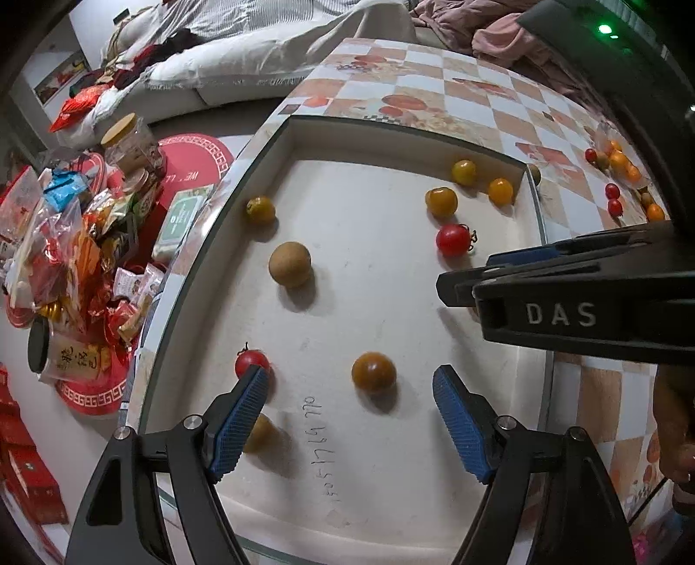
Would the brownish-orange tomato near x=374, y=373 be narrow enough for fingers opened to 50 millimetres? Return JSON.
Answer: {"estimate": true}
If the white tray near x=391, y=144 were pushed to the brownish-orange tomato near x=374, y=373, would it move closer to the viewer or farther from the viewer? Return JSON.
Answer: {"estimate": "closer"}
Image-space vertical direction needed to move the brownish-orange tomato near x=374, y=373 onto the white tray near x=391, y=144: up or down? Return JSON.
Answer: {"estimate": "up"}
